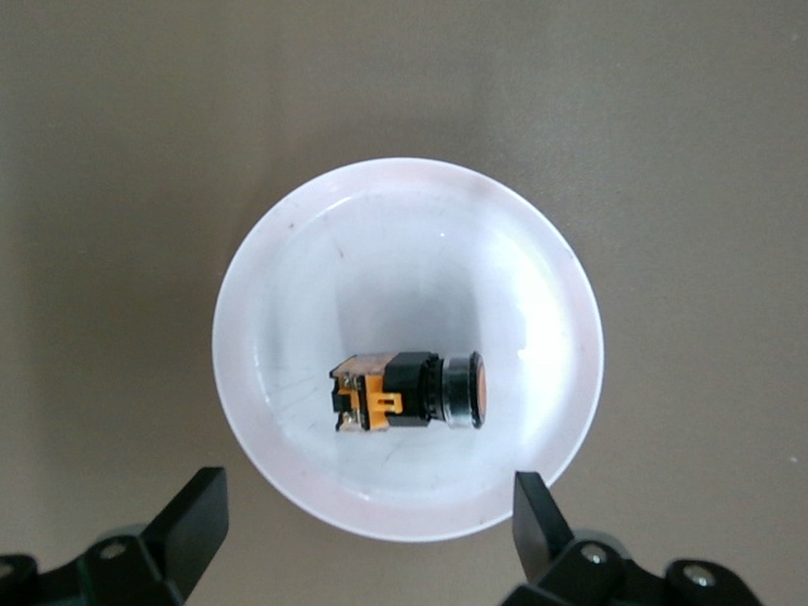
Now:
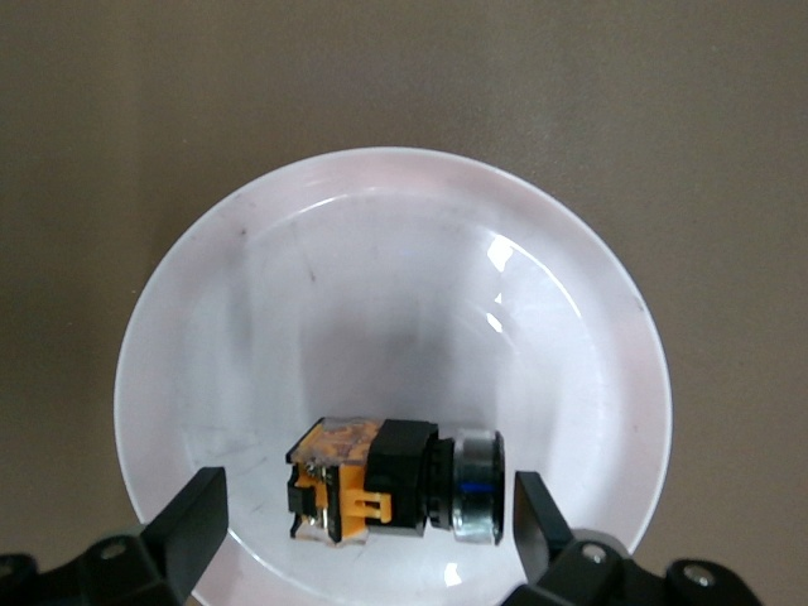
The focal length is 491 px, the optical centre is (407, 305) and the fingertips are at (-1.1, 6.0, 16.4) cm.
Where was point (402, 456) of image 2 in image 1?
[407, 368]
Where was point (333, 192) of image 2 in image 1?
[352, 192]
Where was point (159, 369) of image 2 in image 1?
[240, 327]
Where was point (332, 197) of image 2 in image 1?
[351, 196]
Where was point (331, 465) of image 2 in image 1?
[359, 375]
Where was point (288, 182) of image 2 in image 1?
[320, 188]
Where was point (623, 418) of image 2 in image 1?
[573, 342]
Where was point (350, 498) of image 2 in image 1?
[374, 398]
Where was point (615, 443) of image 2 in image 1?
[569, 362]
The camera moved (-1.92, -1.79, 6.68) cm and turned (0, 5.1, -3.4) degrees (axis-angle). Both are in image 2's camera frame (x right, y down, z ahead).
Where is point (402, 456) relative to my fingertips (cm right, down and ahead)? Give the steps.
Match in image 1: (407, 368)
Lens distortion: small
Corrected for the turn = (407, 368) rotated by (0, -5.1, 3.4) degrees = (359, 367)
Parallax in y = 367 - 456 = -89 px
Pixels from centre = 367 - 305 = 62 px
Depth = (focal length * move down - pixels from centre * move ahead) / parallax = (491 * (-1.79) - 62 * 6.68) / (-89) = (-878.89 - 414.16) / (-89) = -1293.05 / (-89) = 14.5 cm
Right of the camera = (x - centre x) * depth / focal length = (402 - 407) * 14.5 / 491 = -0.1 cm
Down from the camera = (y - centre y) * depth / focal length = (456 - 305) * 14.5 / 491 = 4.5 cm
Offset = (right, down, depth) - fingertips = (-0.1, 4.5, 14.5) - (-1.1, 6.0, 16.4) = (1.0, -1.5, -1.9) cm
Would closing now pinch that exact spot? maybe
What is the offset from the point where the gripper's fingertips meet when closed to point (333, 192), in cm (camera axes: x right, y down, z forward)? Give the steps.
Match in image 1: (352, 192)
Lens distortion: small
Corrected for the turn = (352, 192) rotated by (0, -5.1, 3.4) degrees = (314, 186)
Parallax in x = 314 - 333 = -19 px
Pixels from centre = 314 - 407 = -93 px
Depth = (focal length * move right - pixels from centre * move ahead) / parallax = (491 * (-1.92) - (-93) * 6.68) / (-19) = (-942.72 - (-621.24)) / (-19) = -321.48 / (-19) = 16.9 cm
Right of the camera = (x - centre x) * depth / focal length = (333 - 407) * 16.9 / 491 = -2.5 cm
Down from the camera = (y - centre y) * depth / focal length = (192 - 305) * 16.9 / 491 = -3.9 cm
Offset = (right, down, depth) - fingertips = (-2.5, -3.9, 16.9) - (-1.1, 6.0, 16.4) = (-1.4, -9.9, 0.5) cm
Would closing now pinch that exact spot? no
